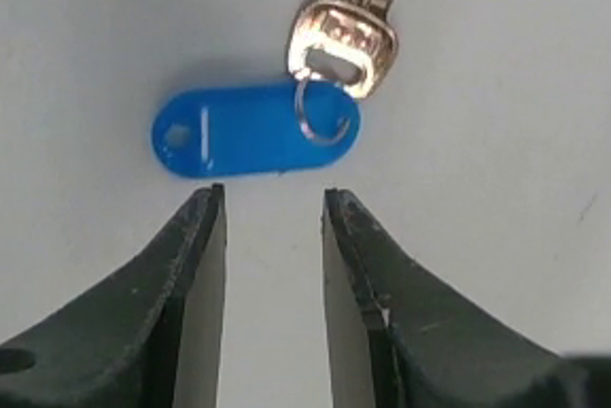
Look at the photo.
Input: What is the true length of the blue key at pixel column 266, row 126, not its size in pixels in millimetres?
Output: 48
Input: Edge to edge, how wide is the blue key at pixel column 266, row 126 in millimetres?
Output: 20
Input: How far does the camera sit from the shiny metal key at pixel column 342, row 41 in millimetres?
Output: 197
